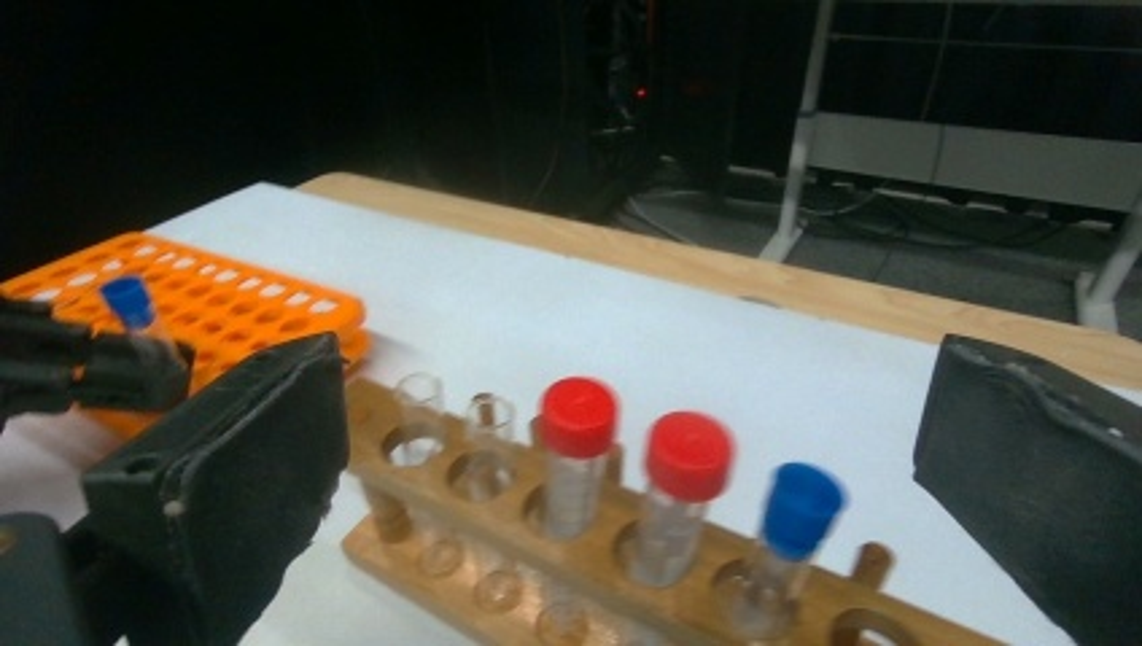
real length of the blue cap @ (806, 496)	2.2 cm
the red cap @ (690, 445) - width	1.9 cm
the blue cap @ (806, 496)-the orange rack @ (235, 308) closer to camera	the blue cap
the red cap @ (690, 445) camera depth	13.7 cm
